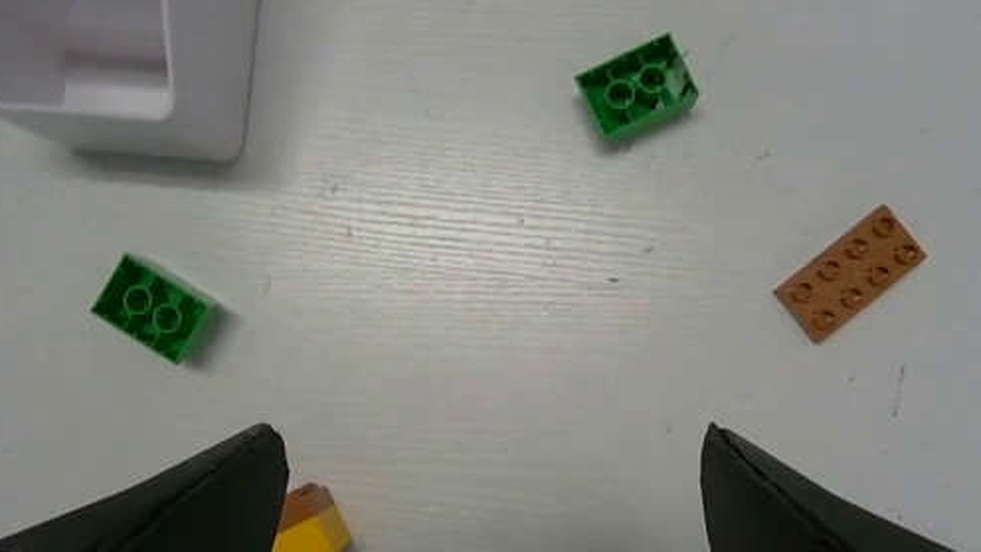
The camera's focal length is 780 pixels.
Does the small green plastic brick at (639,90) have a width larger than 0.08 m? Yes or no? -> no
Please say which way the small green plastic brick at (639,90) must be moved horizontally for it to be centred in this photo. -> left
